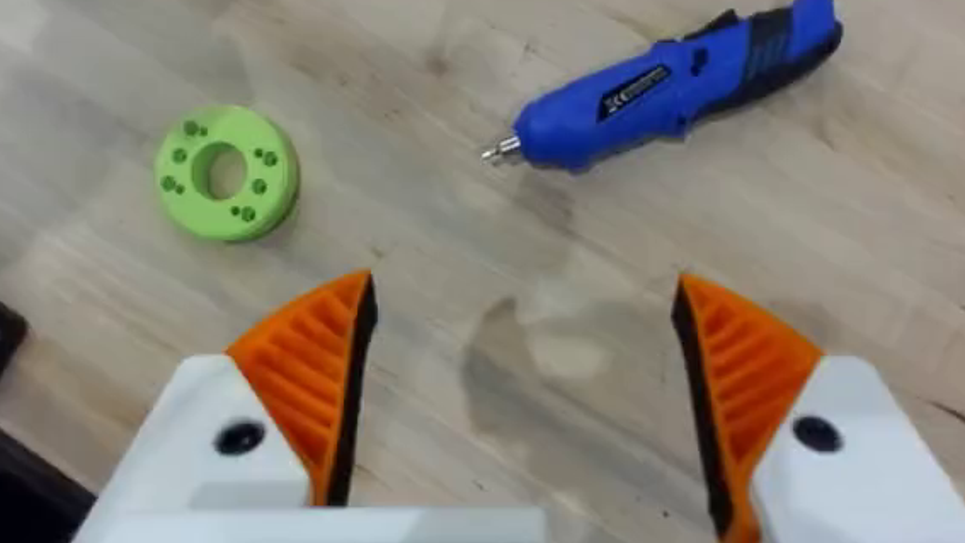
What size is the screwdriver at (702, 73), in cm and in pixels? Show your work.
Actual size ≈ 20.4 cm
Edge pixels: (519, 159), (835, 12)
Size in the image = √((835 − 519)² + (159 − 12)²) = 349 px
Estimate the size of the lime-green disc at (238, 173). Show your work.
Actual size ≈ 9.2 cm
Edge pixels: (155, 173), (296, 173)
Size in the image = 296 − 155 = 141 px
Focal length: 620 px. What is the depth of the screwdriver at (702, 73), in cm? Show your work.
Distance = focal length × actual size / size in the image = 620 × 20.4 / 349 = 36.2 cm
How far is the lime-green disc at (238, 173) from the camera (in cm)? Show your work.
Distance = focal length × actual size / size in the image = 620 × 9.2 / 141 = 40.5 cm
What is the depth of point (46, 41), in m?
0.43
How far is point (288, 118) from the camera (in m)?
0.42
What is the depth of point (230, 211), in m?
0.41
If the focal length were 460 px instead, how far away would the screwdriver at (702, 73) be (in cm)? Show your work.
Distance = focal length × actual size / size in the image = 460 × 20.4 / 349 = 26.9 cm
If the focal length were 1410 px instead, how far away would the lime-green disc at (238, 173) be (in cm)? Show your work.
Distance = focal length × actual size / size in the image = 1410 × 9.2 / 141 = 92.0 cm
